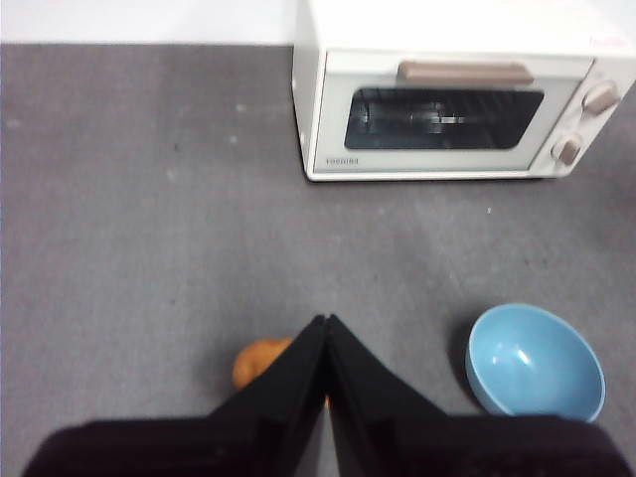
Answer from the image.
- Before grasping the bowl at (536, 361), what lateral and vertical alignment move is needed? In inches, please. No need to be exact. Use a full sentence.
- The sideways and vertical offset from the gripper's axis to the bowl is 8 in to the right and 8 in down.
- Still short of the bowl after the jaws advance 4 in straight ahead?
- yep
